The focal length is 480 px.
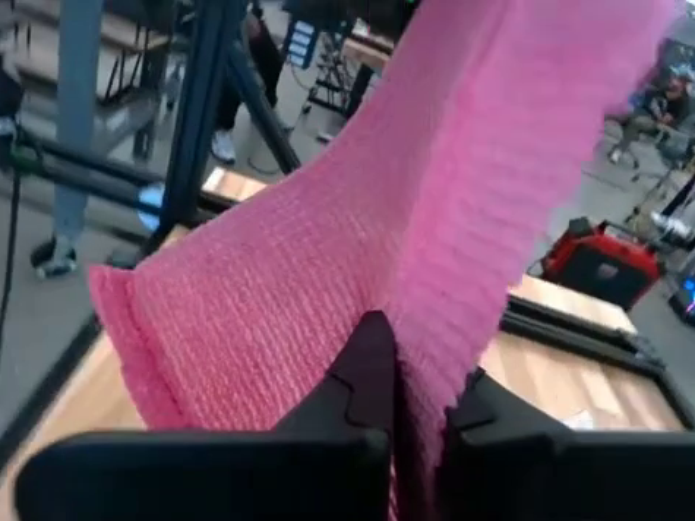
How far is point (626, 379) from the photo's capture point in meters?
0.68

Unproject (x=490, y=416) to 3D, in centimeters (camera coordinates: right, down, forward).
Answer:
(1.9, 2.0, 6.2)

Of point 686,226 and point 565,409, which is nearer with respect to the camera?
point 565,409

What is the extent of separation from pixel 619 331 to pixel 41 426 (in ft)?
2.56

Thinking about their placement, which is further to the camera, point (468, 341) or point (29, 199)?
point (29, 199)

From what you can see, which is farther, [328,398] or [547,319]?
[547,319]

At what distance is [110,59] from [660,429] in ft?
5.52

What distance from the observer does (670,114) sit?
4.20m

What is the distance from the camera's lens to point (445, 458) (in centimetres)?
6.6

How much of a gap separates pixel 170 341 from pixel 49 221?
1812 mm

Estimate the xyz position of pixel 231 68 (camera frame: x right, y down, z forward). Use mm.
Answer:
(-124, -207, 506)

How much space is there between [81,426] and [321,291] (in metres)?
0.33

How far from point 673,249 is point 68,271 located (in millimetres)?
4010

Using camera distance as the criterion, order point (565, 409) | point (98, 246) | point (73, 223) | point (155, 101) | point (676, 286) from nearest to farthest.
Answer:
point (565, 409), point (73, 223), point (98, 246), point (155, 101), point (676, 286)

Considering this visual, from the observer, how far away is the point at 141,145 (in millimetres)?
1843

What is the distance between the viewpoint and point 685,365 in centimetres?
255.7

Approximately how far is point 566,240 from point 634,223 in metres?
1.67

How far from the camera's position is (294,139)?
2.97 meters

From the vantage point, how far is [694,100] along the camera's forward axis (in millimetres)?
3995

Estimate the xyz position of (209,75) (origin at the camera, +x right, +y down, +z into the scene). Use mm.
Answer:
(-147, -198, 503)

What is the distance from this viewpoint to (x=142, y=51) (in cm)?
155.5

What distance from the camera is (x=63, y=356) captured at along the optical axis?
407mm

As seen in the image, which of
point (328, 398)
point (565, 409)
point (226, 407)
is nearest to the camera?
point (328, 398)
